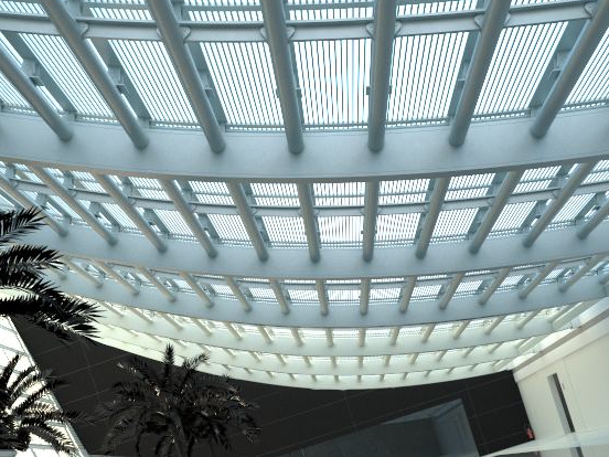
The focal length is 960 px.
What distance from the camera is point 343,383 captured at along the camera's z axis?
41668mm

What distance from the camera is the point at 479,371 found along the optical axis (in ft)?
136

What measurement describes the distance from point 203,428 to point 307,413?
18.6ft

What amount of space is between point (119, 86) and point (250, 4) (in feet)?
7.14

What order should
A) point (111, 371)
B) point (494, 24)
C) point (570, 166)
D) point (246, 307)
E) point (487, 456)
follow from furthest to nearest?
point (111, 371), point (487, 456), point (246, 307), point (570, 166), point (494, 24)

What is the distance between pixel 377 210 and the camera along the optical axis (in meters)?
15.3

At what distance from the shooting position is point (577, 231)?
18.0 m

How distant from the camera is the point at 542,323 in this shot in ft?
97.7

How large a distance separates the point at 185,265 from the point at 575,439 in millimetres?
15207

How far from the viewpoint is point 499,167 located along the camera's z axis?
12100mm

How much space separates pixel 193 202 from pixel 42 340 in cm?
3019

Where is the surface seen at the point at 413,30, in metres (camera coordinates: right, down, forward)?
(0.96, -1.70, 9.40)

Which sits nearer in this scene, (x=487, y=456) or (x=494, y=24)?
(x=494, y=24)

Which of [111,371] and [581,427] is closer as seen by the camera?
[581,427]

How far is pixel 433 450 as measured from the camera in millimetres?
40033

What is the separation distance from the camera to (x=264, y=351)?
29994 mm

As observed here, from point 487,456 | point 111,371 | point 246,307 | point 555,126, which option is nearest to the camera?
point 555,126

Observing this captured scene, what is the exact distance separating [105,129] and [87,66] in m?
2.45

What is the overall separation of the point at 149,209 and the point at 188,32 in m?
7.79

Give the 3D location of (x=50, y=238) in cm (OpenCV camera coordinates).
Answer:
(-479, 18, 1851)

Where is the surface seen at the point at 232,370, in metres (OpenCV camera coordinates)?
(-3.15, 6.05, 42.08)

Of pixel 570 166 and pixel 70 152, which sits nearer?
pixel 70 152

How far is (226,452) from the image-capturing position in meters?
41.7
